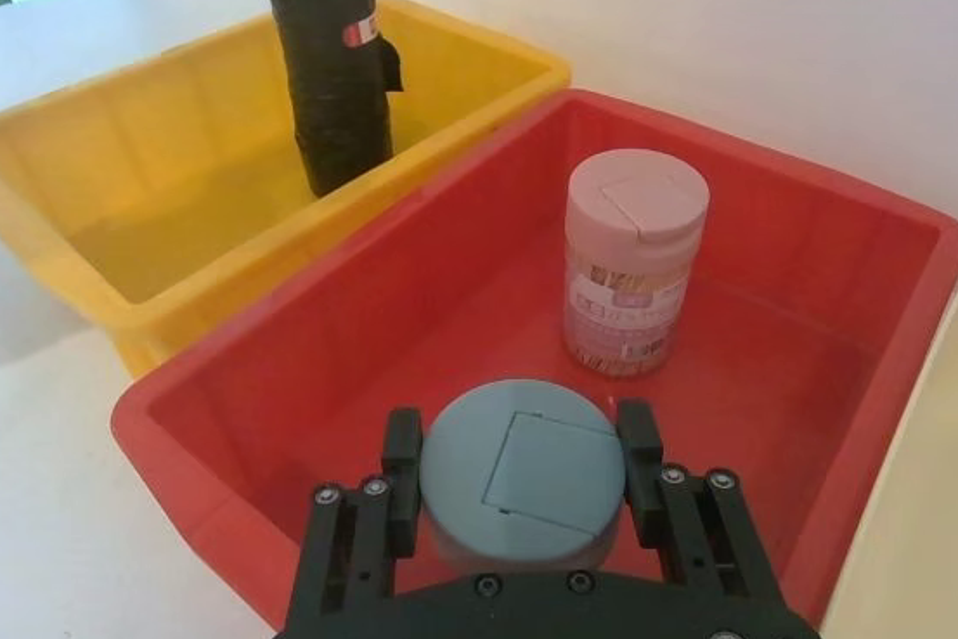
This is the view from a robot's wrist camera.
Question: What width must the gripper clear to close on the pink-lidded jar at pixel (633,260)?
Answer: 4.6 centimeters.

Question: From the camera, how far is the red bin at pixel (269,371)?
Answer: 22.6 centimeters.

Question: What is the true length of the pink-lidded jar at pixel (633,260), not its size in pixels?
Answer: 8.9 centimeters.

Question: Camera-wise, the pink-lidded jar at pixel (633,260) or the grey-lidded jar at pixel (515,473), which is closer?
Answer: The grey-lidded jar.

